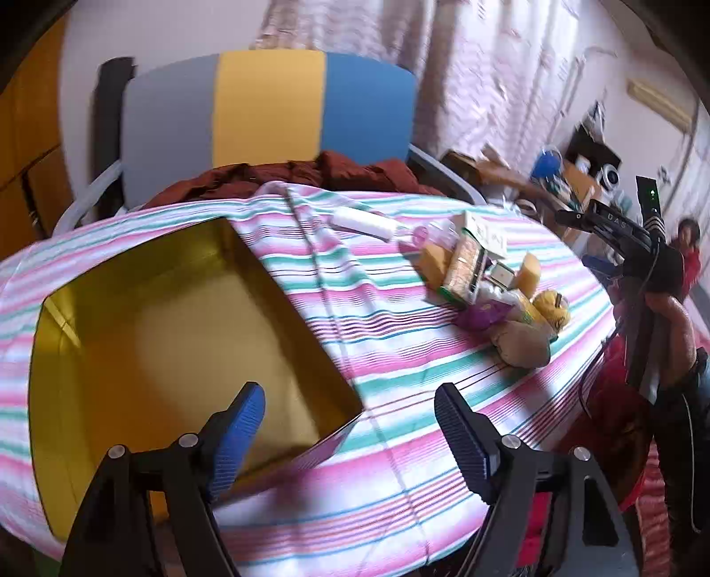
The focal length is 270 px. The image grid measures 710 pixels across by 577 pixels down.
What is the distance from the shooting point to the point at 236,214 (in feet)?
1.30

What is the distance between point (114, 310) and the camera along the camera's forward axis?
23.4 cm

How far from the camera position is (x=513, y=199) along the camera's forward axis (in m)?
1.05

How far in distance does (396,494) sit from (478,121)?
1.34 meters

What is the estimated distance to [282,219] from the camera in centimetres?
39.0

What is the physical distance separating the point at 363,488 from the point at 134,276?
32.5 cm

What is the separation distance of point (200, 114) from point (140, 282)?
754mm

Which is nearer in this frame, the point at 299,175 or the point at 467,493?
the point at 467,493

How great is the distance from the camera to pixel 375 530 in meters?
0.15

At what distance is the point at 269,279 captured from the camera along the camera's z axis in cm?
24.9

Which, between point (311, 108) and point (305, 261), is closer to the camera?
point (305, 261)

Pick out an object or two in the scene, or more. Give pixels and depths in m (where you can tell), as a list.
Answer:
- striped tablecloth [400, 355]: 0.264 m
- open gold tin box [169, 337]: 0.229 m
- rust-red cloth [284, 175]
- chair [266, 107]: 0.691 m
- yellow plush toy [553, 309]: 0.323 m
- white tube [364, 222]: 0.390 m

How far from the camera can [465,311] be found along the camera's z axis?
1.042 ft

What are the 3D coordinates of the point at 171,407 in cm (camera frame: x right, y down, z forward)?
(-15.0, 8.2, 18.7)

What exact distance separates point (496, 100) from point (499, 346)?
129.2 cm

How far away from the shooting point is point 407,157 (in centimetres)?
96.5

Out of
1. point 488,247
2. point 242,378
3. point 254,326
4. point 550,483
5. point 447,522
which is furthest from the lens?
point 488,247

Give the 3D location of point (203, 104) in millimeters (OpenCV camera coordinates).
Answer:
(-479, -679, 609)
